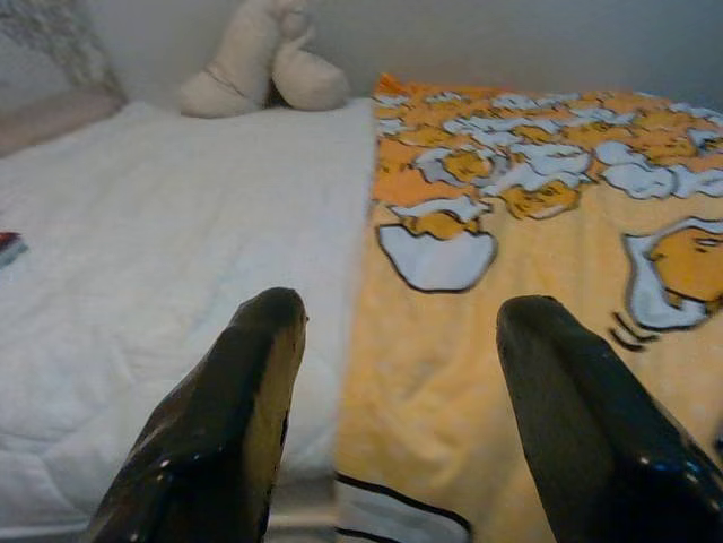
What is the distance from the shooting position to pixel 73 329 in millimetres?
445

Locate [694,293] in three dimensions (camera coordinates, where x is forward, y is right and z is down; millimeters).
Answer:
(417, 297, 19)

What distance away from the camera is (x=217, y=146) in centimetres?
96.5

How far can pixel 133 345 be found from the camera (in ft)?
1.391

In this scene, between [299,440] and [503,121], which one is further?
[503,121]

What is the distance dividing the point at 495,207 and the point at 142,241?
0.457m

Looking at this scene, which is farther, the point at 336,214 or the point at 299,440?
the point at 336,214

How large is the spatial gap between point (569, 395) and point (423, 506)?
0.326 m

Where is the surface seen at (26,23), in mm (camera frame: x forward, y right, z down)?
(1121, -823, -604)

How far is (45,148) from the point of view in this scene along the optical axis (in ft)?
3.323

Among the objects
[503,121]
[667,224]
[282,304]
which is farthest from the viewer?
[503,121]

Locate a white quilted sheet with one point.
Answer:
[171,249]

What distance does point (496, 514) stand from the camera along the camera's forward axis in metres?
0.333

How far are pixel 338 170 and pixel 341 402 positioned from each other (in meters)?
0.519

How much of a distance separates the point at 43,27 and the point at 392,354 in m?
1.339

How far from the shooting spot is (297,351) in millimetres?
101

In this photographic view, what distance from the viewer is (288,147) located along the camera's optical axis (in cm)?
93.5

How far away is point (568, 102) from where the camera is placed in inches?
47.35

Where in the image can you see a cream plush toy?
[263,63]
